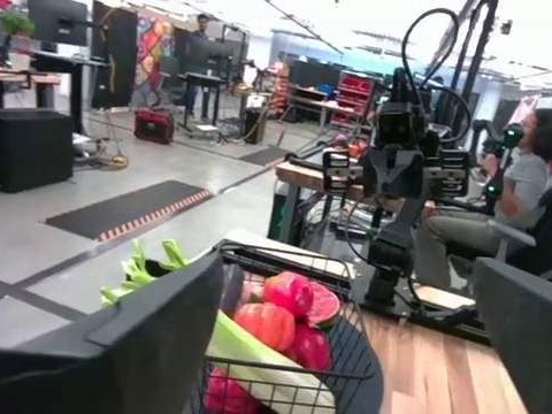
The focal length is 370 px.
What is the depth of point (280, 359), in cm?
44.3
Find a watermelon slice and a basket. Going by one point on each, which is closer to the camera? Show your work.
Watermelon slice: at (323, 315), depth ~ 53.4 cm
Basket: at (262, 260), depth ~ 83.6 cm
Compare the depths: 53.4 < 83.6
Answer: watermelon slice
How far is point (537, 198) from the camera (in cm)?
186.5
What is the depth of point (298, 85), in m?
5.611
